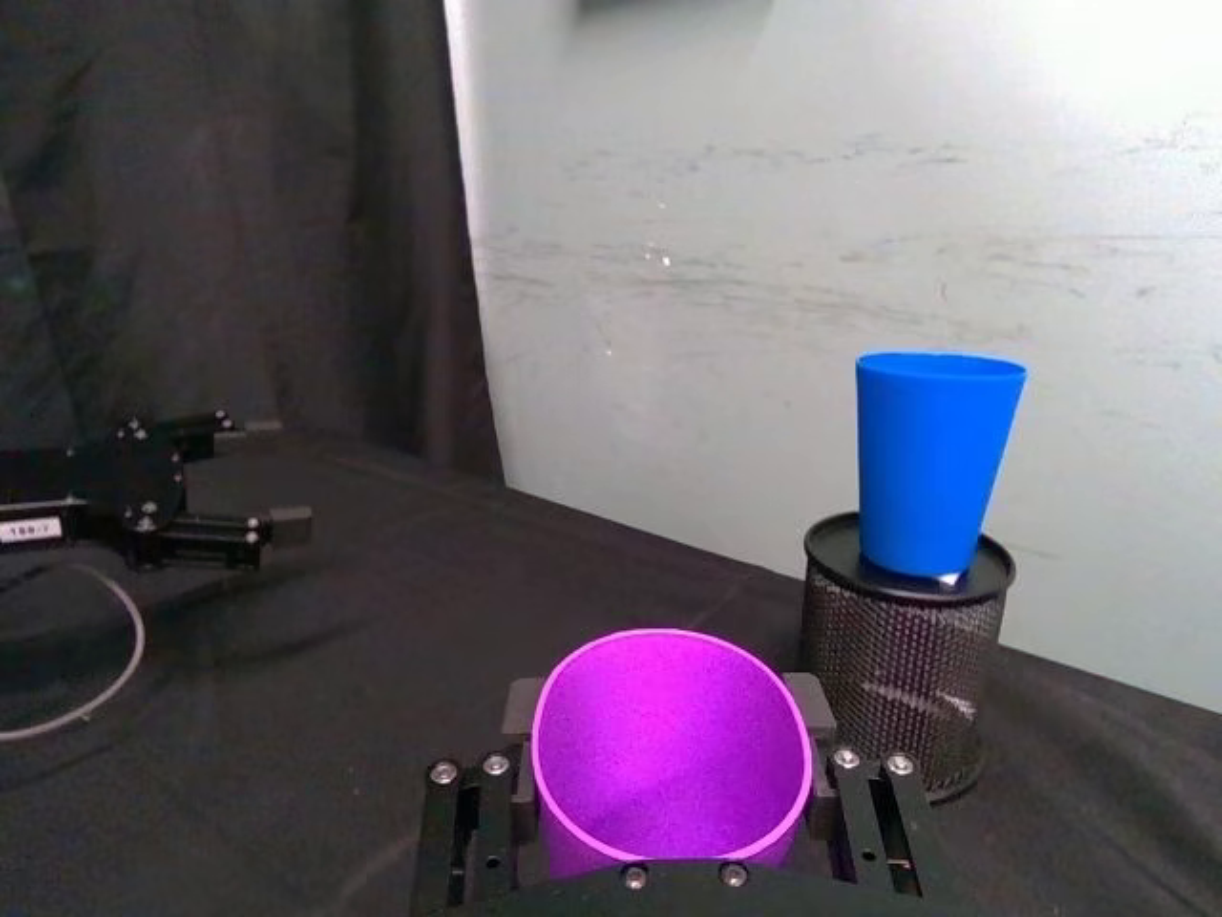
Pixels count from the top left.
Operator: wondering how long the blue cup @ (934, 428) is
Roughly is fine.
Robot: Maybe 9 cm.
